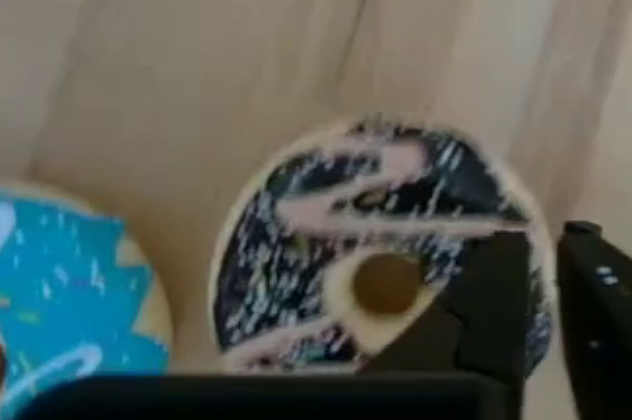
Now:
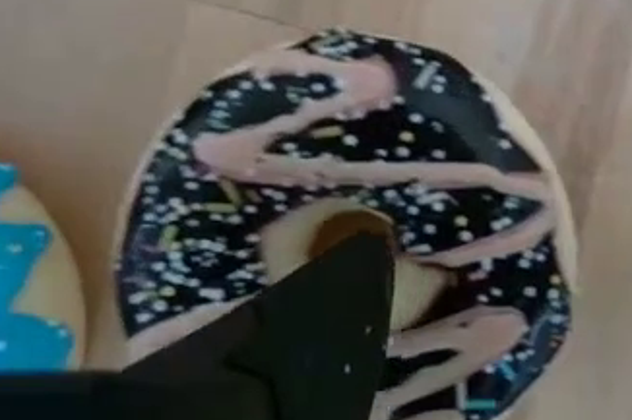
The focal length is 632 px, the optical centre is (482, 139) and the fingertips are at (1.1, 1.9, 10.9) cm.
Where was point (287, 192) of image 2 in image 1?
[344, 243]
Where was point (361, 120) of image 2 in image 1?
[397, 191]
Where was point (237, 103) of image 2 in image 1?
[307, 178]
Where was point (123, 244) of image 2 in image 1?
[217, 281]
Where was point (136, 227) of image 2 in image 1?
[231, 270]
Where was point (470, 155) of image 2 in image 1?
[477, 215]
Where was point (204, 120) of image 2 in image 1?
[282, 190]
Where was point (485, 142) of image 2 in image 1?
[488, 205]
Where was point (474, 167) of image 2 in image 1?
[480, 224]
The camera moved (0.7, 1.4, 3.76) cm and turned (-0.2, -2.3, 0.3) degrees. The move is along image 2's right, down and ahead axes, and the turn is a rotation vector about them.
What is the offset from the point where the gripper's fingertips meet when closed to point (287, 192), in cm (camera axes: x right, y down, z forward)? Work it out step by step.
In image 1: (344, 243)
Lens distortion: small
Without the rotation = (344, 243) rotated by (0.2, 2.3, -0.3) degrees = (371, 241)
Shift in x = 371 - 287 = 84 px
Pixels from centre = 371 - 482 = -111 px
Depth = (focal length * move right - pixels from centre * move ahead) / shift = (632 * 0.7 - (-111) * 3.76) / 84 = (442.4 - (-417.36)) / 84 = 859.76 / 84 = 10.2 cm
Right of the camera = (x - centre x) * depth / focal length = (287 - 482) * 10.2 / 632 = -3.1 cm
Down from the camera = (y - centre y) * depth / focal length = (192 - 139) * 10.2 / 632 = 0.9 cm
From the fingertips = (right, down, depth) - fingertips = (-3.1, 0.9, 10.2) - (1.1, 1.9, 10.9) = (-4.2, -1.0, -0.7) cm
Between the fingers? maybe
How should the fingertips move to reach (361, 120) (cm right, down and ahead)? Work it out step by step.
In image 1: (397, 191)
Lens distortion: small
Without the rotation = (397, 191) rotated by (0.2, 2.3, -0.3) degrees = (423, 189)
Shift in y = 189 - 120 = 69 px
Pixels from centre = 189 - 139 = 50 px
Depth = (focal length * move down - pixels from centre * move ahead) / shift = (632 * 1.4 - 50 * 3.76) / 69 = (884.8 - 188) / 69 = 696.8 / 69 = 10.1 cm
Right of the camera = (x - centre x) * depth / focal length = (361 - 482) * 10.1 / 632 = -1.9 cm
Down from the camera = (y - centre y) * depth / focal length = (120 - 139) * 10.1 / 632 = -0.3 cm
From the fingertips = (right, down, depth) - fingertips = (-1.9, -0.3, 10.1) - (1.1, 1.9, 10.9) = (-3.0, -2.2, -0.8) cm
Between the fingers? no
